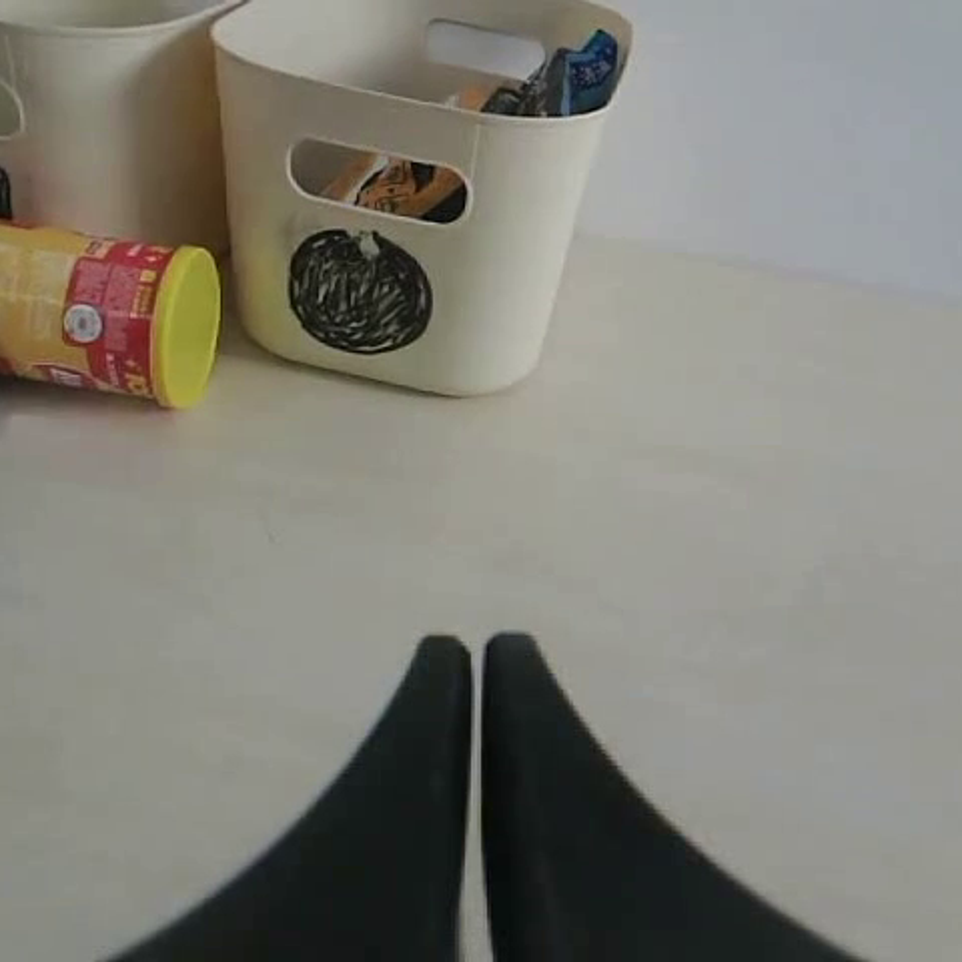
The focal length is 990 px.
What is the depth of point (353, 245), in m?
0.439
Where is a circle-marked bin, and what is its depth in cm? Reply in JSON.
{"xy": [299, 51], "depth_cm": 53.9}
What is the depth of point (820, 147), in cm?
61.8
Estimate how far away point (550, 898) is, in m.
0.066
